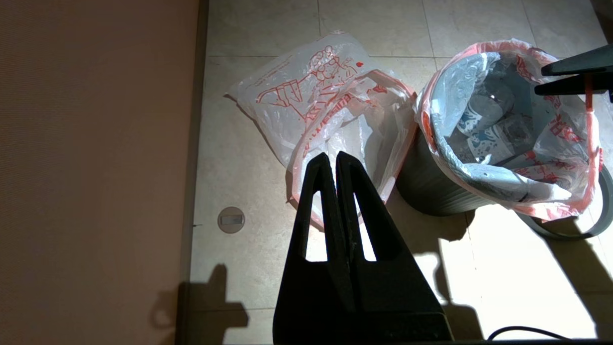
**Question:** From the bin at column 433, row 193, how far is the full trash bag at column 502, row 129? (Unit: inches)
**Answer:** 6.7

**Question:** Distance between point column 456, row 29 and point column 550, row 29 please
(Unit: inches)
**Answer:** 13.2

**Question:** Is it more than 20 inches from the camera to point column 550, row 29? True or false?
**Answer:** True

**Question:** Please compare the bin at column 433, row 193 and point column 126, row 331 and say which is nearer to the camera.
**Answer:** point column 126, row 331

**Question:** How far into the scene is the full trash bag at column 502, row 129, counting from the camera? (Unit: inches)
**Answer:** 24.2

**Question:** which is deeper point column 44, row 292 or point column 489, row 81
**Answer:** point column 489, row 81

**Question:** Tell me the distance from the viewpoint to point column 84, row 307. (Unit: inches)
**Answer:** 13.7

